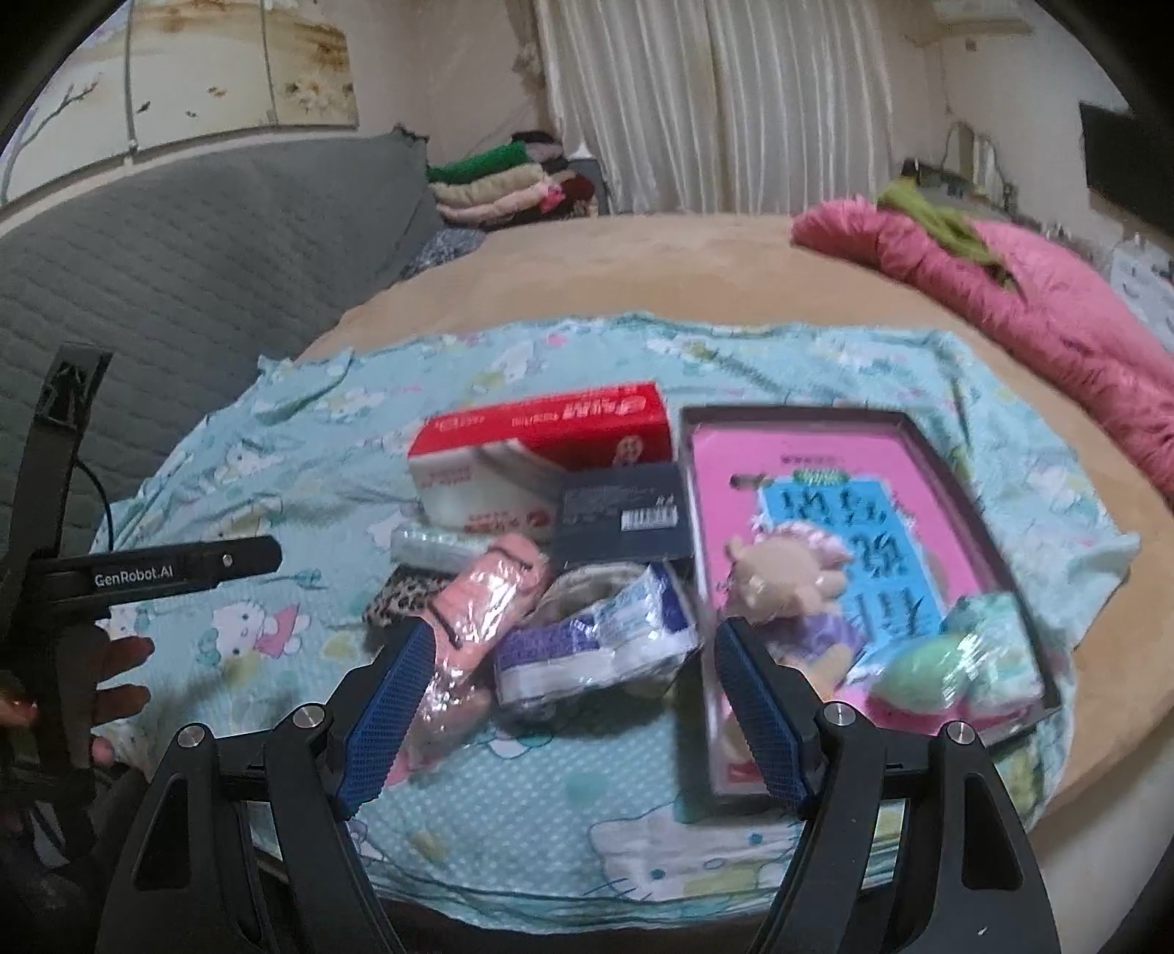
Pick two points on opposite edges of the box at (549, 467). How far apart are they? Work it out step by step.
True size ≈ 17.0 cm
Endpoints: (418, 491), (671, 445)
Size in the image = sqrt((671 - 418)^2 + (491 - 445)^2) = 257 px
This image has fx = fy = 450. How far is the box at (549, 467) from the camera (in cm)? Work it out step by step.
Depth = focal length * true size / size in the image = 450 * 17.0 / 257 = 29.8 cm
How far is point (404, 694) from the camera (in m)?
0.094
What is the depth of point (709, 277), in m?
0.756
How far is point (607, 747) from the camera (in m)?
0.207
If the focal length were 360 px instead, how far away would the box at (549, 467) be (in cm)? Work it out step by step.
Depth = focal length * true size / size in the image = 360 * 17.0 / 257 = 23.8 cm
